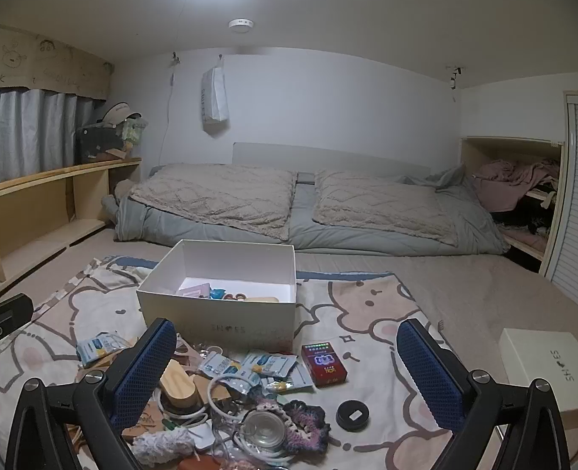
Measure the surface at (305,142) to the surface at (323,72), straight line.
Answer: It comes to 41.9cm.
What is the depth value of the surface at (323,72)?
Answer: 121.8cm.
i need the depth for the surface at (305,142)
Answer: Maybe 134.0cm.
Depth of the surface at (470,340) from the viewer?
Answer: Approximately 47.3cm.
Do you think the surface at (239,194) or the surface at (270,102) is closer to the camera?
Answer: The surface at (239,194) is closest.
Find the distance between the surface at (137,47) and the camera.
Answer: The camera is 96.5cm from the surface at (137,47).
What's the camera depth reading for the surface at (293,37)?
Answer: It's 103.3cm away.
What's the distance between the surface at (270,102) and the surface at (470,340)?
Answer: My estimate is 134.3cm.
